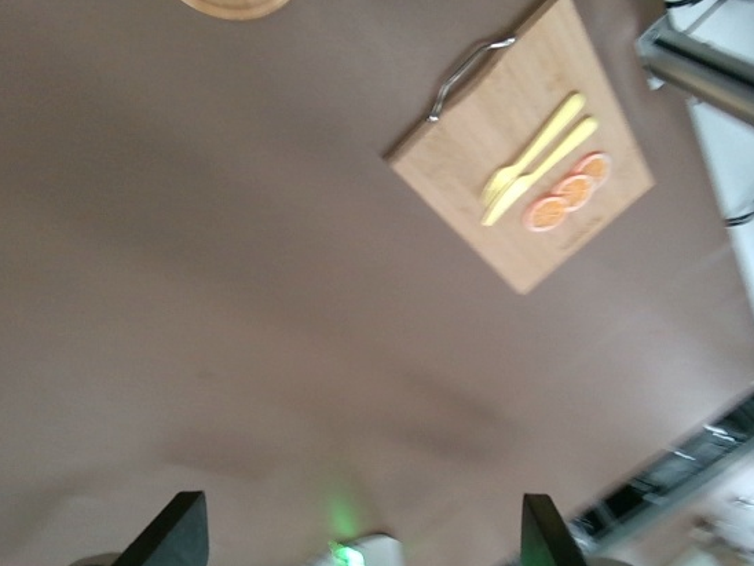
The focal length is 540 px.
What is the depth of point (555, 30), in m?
0.536
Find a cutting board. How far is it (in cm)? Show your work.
Pixel: (446, 159)
Edges: (454, 229), (607, 84)
Size in pixels = sqrt((607 - 454)**2 + (229 - 84)**2) = 211 px
True size ~ 23.7 cm
Distance from the camera = focal length * true size / size in pixels = 540 * 23.7 / 211 = 60.7 cm
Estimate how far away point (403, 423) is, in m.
0.943
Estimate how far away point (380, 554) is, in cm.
121.2
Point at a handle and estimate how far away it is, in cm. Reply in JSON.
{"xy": [486, 47], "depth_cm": 53.3}
